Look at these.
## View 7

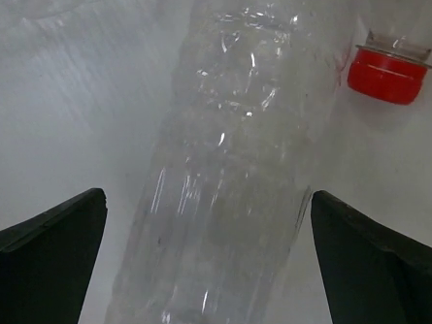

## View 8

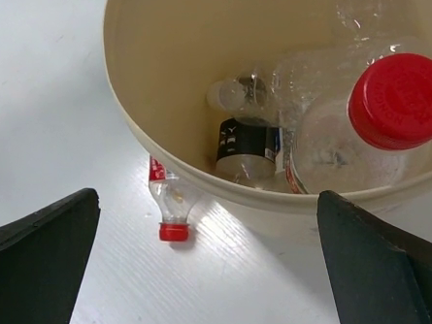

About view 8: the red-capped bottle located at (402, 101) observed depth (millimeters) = 119
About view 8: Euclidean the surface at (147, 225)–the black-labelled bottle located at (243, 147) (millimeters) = 147
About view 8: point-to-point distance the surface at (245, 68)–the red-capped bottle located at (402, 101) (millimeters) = 283
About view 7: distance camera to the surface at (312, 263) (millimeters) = 204
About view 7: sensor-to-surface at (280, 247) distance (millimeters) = 196
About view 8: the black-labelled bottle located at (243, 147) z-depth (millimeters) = 368
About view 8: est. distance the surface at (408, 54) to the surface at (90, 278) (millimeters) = 397
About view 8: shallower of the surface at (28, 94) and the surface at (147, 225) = surface at (147, 225)
